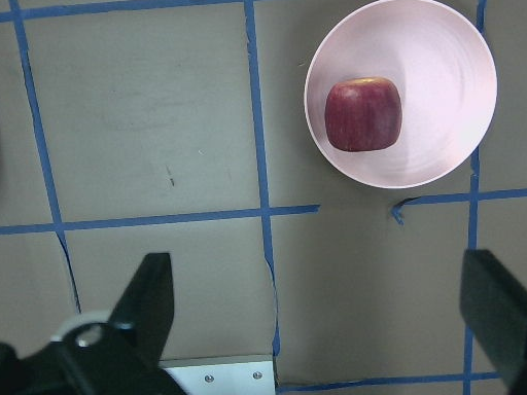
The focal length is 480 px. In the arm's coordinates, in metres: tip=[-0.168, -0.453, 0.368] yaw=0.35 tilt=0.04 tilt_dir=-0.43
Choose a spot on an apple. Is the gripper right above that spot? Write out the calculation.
Apple: pixel (362, 106)
Going straight down, the gripper lands at: (289, 103)
Error right in the image ≈ 0.065 m
Error up in the image ≈ 0.006 m
Image right, in the arm's axes = (cos(yaw), sin(yaw)) = (cos(0.35), sin(0.35)) = (0.939, 0.343)
Image up, in the arm's axes = (-sin(yaw), cos(yaw)) = (-0.343, 0.939)
Move = error right × image right + error up × image up = 0.065 × (0.939, 0.343) + 0.006 × (-0.343, 0.939) = (0.059, 0.028) m
New position = tip + move = (-0.168, -0.453) + (0.059, 0.028) = (-0.109, -0.425) m
Distance to move = √(0.059² + 0.028²) = 0.065 m
Lined up (within 0.02 m)? 0.065 ≥ 0.02, so no
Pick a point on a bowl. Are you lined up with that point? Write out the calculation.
Bowl: pixel (415, 42)
Going straight down, the gripper lands at: (289, 103)
Error right in the image ≈ 0.130 m
Error up in the image ≈ 0.061 m
Image right, in the arm's axes = (cos(yaw), sin(yaw)) = (cos(0.35), sin(0.35)) = (0.939, 0.343)
Image up, in the arm's axes = (-sin(yaw), cos(yaw)) = (-0.343, 0.939)
Move = error right × image right + error up × image up = 0.130 × (0.939, 0.343) + 0.061 × (-0.343, 0.939) = (0.101, 0.102) m
New position = tip + move = (-0.168, -0.453) + (0.101, 0.102) = (-0.067, -0.351) m
Distance to move = √(0.101² + 0.102²) = 0.144 m
Lined up (within 0.02 m)? 0.144 ≥ 0.02, so no
